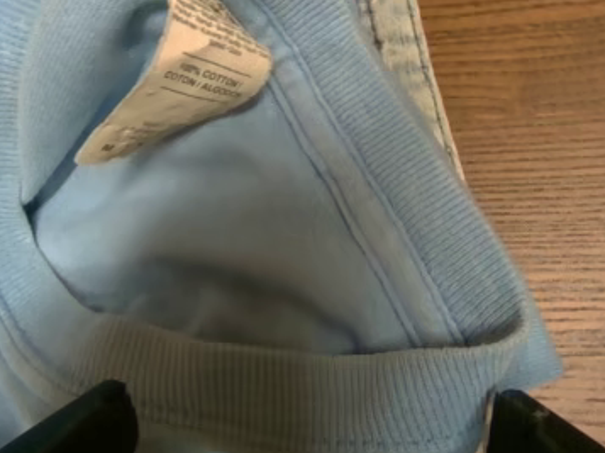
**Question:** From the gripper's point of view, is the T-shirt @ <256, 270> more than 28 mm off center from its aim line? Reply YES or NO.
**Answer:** NO

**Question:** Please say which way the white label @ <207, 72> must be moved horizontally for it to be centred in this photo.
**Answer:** Right

